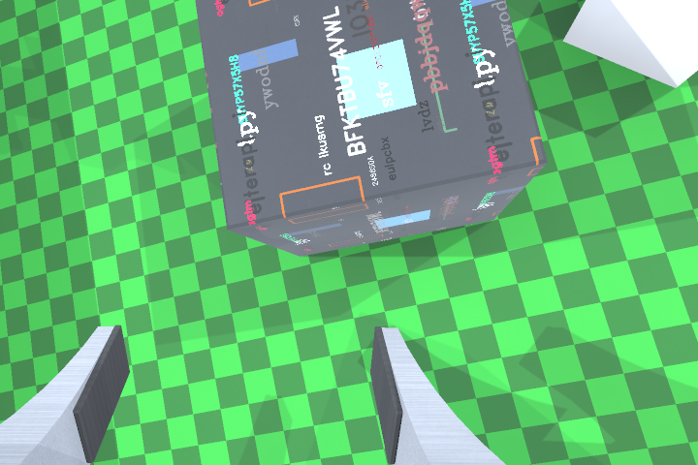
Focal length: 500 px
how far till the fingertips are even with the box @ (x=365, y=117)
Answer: approximately 0.6 in
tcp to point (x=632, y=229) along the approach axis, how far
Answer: approximately 2.0 in
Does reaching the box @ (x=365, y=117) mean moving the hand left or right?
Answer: right
